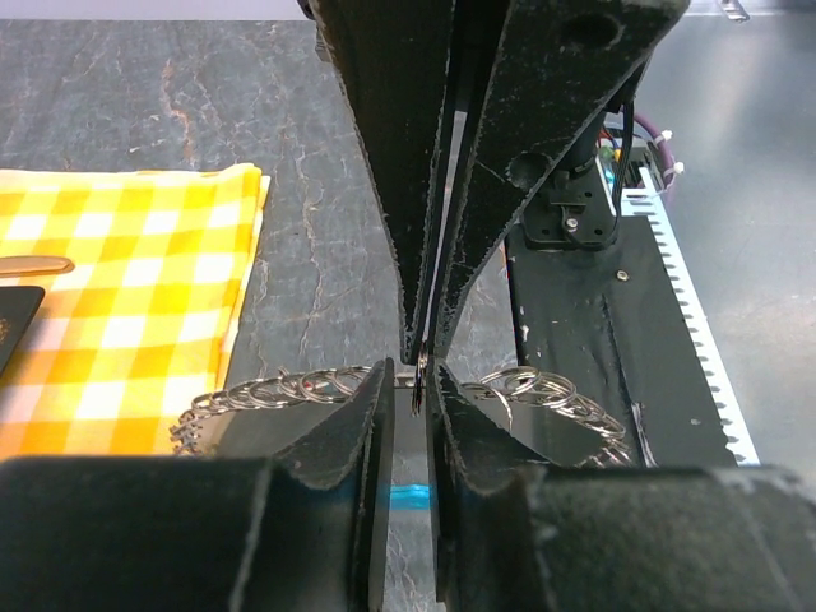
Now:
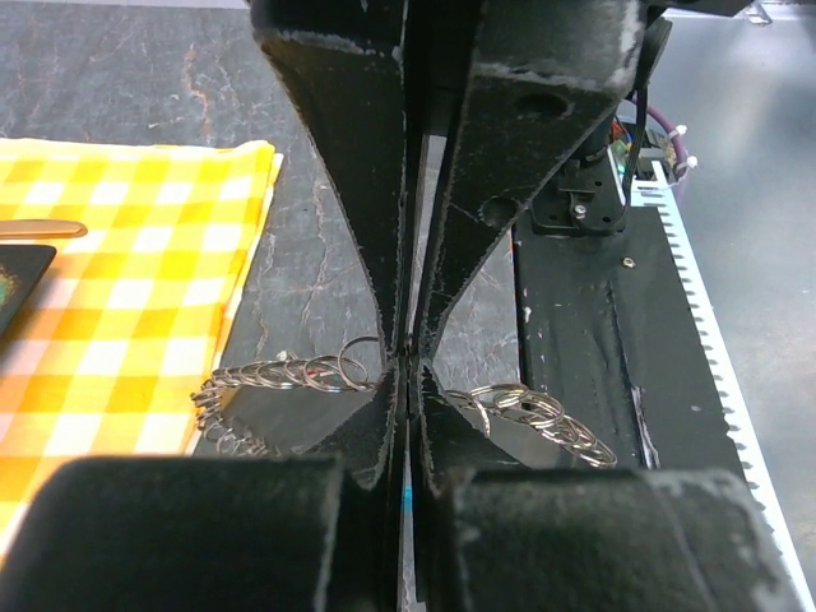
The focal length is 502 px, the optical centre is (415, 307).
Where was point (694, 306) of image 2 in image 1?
[688, 317]
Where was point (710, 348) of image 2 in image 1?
[706, 359]
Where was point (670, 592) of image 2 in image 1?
on the gripper
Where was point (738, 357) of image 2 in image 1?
[733, 367]
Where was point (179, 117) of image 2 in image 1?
[160, 140]
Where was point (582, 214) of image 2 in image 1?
[573, 228]
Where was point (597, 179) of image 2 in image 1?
[587, 190]
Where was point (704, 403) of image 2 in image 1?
[703, 416]
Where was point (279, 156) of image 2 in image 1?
[266, 178]
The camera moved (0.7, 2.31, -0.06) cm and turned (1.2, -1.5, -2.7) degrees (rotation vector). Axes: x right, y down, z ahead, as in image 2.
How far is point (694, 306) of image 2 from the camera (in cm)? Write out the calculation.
In image 1: (688, 317)
Lens distortion: small
With the camera's turn undone = (688, 317) rotated by (-1.2, 1.5, 2.7) degrees = (704, 341)
Disparity in y = 341 - 306 = 35 px
Pixels from centre = 341 - 307 = 34 px
Depth = (focal length * move down - pixels from centre * move ahead) / disparity = (502 * 2.31 - 34 * (-0.06)) / 35 = (1159.62 - (-2.04)) / 35 = 1161.66 / 35 = 33.2 cm
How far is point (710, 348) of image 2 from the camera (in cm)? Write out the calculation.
In image 1: (706, 359)
Lens distortion: small
With the camera's turn undone = (706, 359) rotated by (-1.2, 1.5, 2.7) degrees = (722, 385)
Disparity in y = 385 - 348 = 37 px
Pixels from centre = 385 - 307 = 78 px
Depth = (focal length * move down - pixels from centre * move ahead) / disparity = (502 * 2.31 - 78 * (-0.06)) / 37 = (1159.62 - (-4.68)) / 37 = 1164.3 / 37 = 31.5 cm
